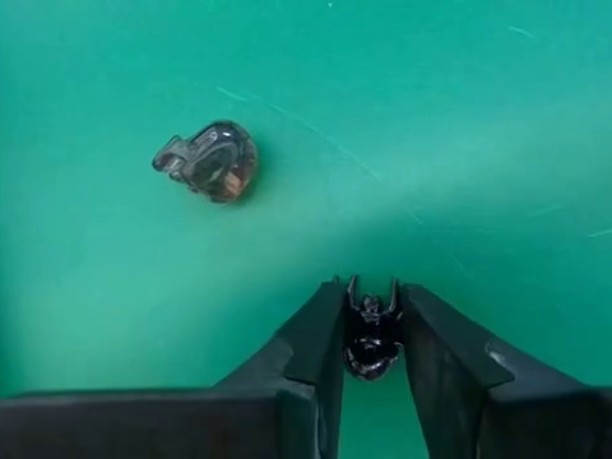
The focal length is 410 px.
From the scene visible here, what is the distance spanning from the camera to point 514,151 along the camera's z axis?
0.283ft

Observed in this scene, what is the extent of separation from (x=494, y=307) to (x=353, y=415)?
1.57 inches

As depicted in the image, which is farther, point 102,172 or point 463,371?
point 102,172

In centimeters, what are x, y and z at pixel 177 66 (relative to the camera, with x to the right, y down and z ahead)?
(-3.0, -3.9, 10.0)

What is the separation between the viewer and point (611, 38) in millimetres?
83

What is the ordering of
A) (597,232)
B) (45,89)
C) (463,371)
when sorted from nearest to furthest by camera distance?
(463,371) < (597,232) < (45,89)

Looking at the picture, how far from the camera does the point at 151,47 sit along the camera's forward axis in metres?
0.10

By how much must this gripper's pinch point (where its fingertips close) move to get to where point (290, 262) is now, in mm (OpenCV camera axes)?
(-21, -12, -13)

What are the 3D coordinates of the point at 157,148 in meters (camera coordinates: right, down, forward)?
(-0.035, -0.019, 0.100)

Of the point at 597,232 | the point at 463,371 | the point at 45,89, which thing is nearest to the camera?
the point at 463,371

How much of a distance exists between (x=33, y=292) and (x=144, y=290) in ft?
0.09

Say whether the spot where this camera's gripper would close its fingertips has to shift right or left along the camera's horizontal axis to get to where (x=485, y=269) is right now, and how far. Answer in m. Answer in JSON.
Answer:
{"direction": "right", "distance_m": 0.021}

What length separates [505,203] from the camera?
87mm

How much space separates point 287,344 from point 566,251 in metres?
0.06

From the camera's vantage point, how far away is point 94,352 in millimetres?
99

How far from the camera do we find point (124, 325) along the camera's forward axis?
0.10 m

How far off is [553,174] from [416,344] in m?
0.05

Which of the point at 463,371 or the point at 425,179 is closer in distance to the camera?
the point at 463,371

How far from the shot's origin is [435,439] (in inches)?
3.03

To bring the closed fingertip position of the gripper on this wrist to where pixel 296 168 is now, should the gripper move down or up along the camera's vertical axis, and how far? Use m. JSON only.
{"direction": "up", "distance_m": 0.034}

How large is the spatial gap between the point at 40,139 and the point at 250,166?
56mm

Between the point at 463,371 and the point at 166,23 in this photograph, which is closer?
the point at 463,371

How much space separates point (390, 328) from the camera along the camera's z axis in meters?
0.09

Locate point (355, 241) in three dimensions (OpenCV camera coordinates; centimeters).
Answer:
(1.1, 0.3, 9.3)

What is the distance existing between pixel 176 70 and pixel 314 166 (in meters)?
0.04

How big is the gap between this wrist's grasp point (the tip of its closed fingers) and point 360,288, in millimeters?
18

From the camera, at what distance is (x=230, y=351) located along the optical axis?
0.318 feet
